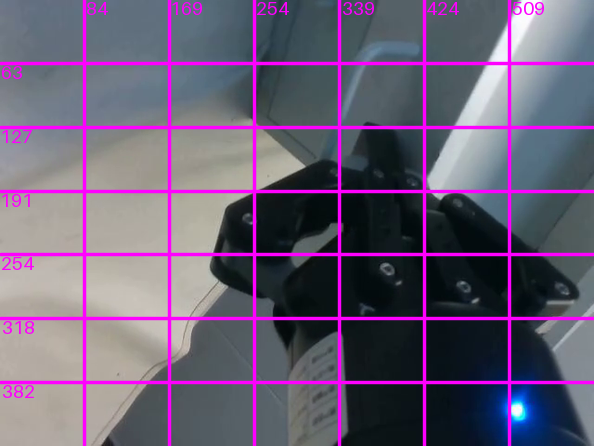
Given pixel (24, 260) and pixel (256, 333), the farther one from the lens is pixel (256, 333).
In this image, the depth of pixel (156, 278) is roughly 0.63 meters.
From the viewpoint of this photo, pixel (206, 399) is 1.48 meters away.
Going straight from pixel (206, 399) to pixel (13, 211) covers 1.13 meters.
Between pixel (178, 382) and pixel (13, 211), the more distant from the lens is pixel (178, 382).
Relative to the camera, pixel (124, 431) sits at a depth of 1.70 meters.
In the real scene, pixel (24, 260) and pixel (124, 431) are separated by 1.38 meters, point to point.
